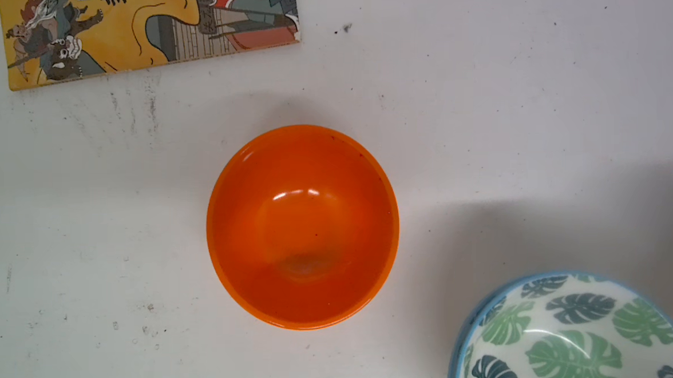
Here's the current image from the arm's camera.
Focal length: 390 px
Q: gripper aperture needed for the orange bowl at x=303, y=226? Reply in plain English.
A: Probably around 111 mm.
Q: Depth of the orange bowl at x=303, y=226 from the viewer? Reply in plain English.
A: Around 269 mm.
